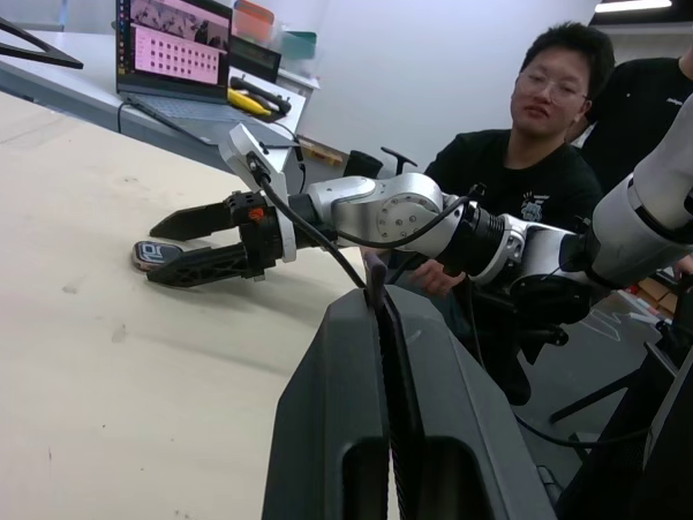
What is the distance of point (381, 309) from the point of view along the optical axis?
8.6 centimetres

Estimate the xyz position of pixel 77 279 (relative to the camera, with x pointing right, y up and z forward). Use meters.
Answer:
(-0.191, -0.014, 0.316)

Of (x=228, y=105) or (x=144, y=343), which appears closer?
(x=144, y=343)

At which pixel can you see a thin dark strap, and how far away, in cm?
(375,286), 8.9 cm

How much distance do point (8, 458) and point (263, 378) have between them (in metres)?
0.144

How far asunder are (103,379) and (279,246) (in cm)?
16.1

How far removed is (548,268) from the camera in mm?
392

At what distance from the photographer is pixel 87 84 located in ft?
2.863

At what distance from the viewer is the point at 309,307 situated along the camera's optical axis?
413 mm

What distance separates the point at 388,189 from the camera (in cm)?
38.6

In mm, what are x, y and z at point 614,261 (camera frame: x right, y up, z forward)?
(210, -1, 357)

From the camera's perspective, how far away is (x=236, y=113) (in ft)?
3.546

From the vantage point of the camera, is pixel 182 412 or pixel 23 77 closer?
pixel 182 412

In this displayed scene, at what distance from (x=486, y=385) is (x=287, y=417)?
0.030 metres

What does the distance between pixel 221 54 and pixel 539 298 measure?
941 mm

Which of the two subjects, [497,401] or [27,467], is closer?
[497,401]

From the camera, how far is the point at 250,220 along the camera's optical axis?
1.165 feet

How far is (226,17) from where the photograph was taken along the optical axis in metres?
1.020
